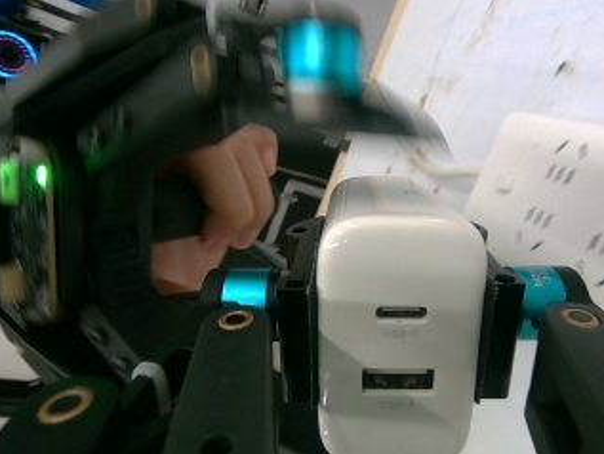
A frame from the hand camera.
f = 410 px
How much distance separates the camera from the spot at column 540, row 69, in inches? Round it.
approximately 11 inches
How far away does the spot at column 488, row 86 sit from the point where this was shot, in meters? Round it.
approximately 0.32 meters
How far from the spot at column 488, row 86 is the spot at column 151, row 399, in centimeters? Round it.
approximately 34 centimeters
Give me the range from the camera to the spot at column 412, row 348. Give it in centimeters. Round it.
approximately 7 centimeters
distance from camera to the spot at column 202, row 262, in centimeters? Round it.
approximately 17 centimeters
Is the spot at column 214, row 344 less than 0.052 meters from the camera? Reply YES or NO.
NO
